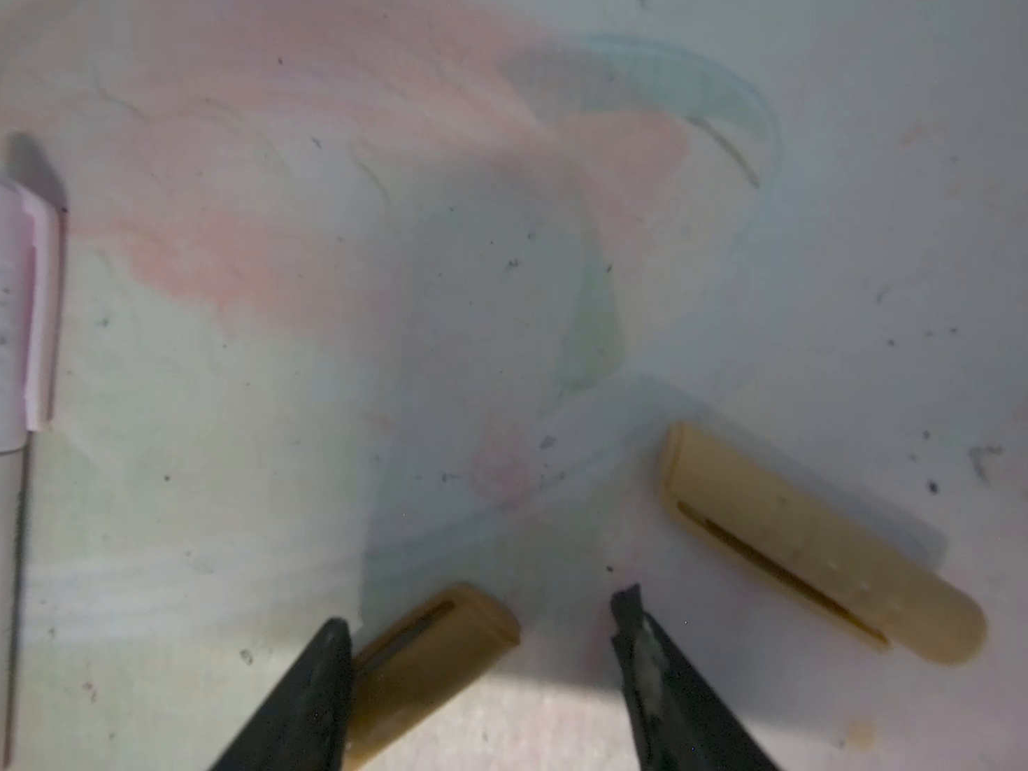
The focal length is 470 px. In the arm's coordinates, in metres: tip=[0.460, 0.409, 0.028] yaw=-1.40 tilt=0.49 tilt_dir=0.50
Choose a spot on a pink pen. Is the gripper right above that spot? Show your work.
Pink pen: at (4, 296)
Spot straight below the gripper: (475, 641)
Error right in the picture ≈ -0.103 m
Error up in the picture ≈ 0.066 m
Picture right, in the arm's axes = (cos(yaw), sin(yaw)) = (cos(-1.40), sin(-1.40)) = (0.170, -0.985)
Picture up, in the arm's axes = (-sin(yaw), cos(yaw)) = (0.985, 0.170)
Move = error right · picture right + error up · picture up = -0.103 · (0.170, -0.985) + 0.066 · (0.985, 0.170) = (0.048, 0.113) m
Goal = tip + move = (0.460, 0.409) + (0.048, 0.113) = (0.508, 0.522) m
Distance to move = √(0.048² + 0.113²) = 0.123 m
Lined up (within 0.02 m)? 0.123 ≥ 0.02, so no
